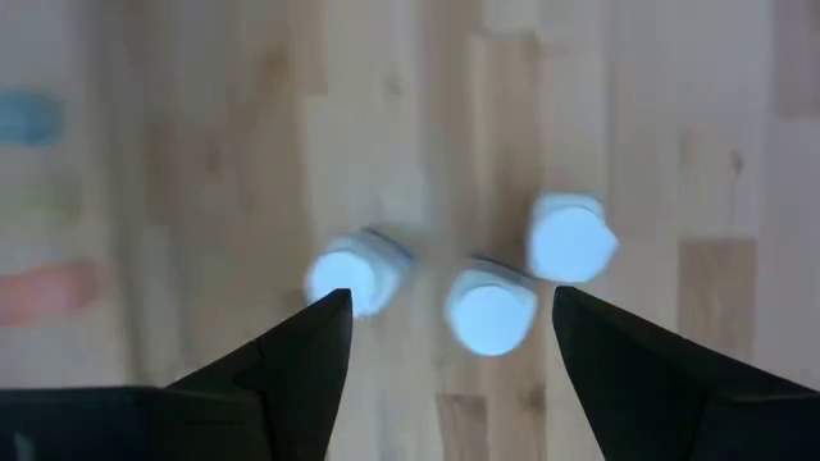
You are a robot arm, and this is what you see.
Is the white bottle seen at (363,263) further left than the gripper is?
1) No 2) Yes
2) Yes

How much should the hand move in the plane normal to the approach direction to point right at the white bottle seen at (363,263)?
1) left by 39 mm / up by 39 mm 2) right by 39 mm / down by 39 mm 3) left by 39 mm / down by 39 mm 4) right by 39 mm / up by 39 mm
3) left by 39 mm / down by 39 mm

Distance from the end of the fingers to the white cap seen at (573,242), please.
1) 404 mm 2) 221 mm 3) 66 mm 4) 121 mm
4) 121 mm

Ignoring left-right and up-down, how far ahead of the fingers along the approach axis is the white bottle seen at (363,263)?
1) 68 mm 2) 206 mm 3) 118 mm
3) 118 mm

